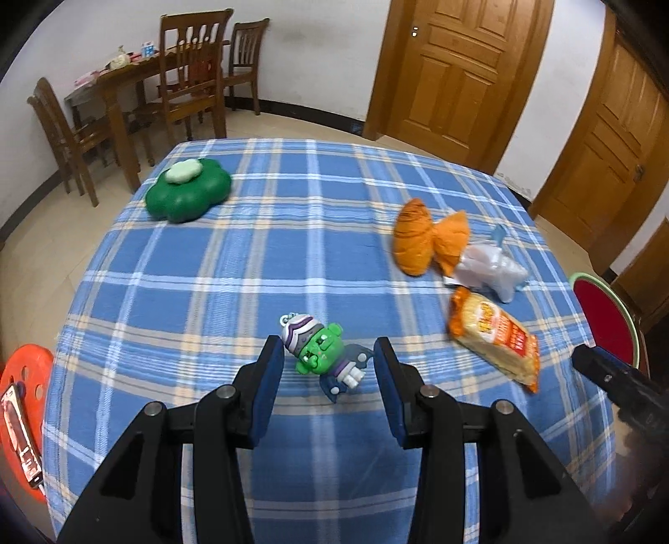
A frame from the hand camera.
the orange snack wrapper seen at (493, 335) observed depth:
15.3 centimeters
closest between the surface at (284, 130) and the silver wrapper seen at (489, 268):
the silver wrapper seen at (489, 268)
distance from camera to the green flower-shaped case seen at (188, 195):
20.2 centimeters
foreground pick, the surface at (133, 302) vs the surface at (267, 124):
the surface at (133, 302)
the orange crumpled bag seen at (418, 237) camera range:
19.1 centimeters
the surface at (206, 143) camera distance:
31.7 centimeters
the surface at (352, 379) distance from lens:
10.8 centimeters
depth at the surface at (423, 376):
15.4 centimeters
